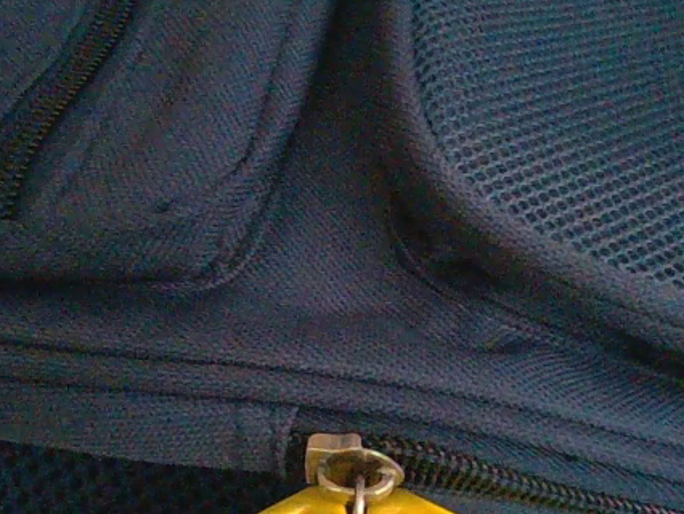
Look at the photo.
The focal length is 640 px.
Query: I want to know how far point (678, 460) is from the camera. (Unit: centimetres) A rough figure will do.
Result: That's 10 centimetres.
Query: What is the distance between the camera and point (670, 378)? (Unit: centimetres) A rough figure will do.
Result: About 11 centimetres.
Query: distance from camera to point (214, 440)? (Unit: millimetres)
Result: That's 96 millimetres.
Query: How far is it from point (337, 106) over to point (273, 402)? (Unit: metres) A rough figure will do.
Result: About 0.06 metres.
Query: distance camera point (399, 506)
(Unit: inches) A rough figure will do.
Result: Approximately 3 inches.
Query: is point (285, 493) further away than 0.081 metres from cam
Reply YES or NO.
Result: YES
